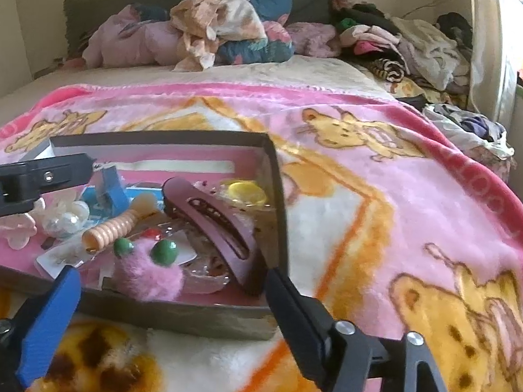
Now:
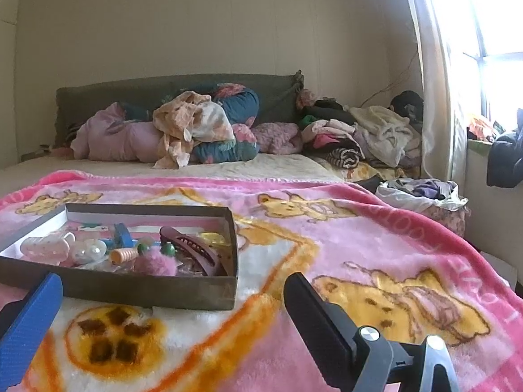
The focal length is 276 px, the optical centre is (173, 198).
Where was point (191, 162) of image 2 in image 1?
[217, 63]
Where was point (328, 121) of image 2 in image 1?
[370, 28]
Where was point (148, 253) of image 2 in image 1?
[129, 261]
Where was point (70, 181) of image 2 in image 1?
[72, 99]
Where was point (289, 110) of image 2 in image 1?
[324, 11]
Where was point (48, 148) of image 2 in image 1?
[61, 61]
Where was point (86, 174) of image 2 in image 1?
[93, 87]
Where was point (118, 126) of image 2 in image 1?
[132, 28]
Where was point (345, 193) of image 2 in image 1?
[405, 119]
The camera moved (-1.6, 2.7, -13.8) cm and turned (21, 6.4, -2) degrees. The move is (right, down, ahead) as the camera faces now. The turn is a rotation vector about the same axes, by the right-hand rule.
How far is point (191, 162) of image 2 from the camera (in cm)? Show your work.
Same point in image 1: (217, 63)
Lens distortion: too large to triangulate
Depth ≈ 131.4 cm
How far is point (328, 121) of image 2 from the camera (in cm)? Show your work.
Same point in image 1: (370, 28)
Lens distortion: too large to triangulate
Depth ≈ 146.5 cm
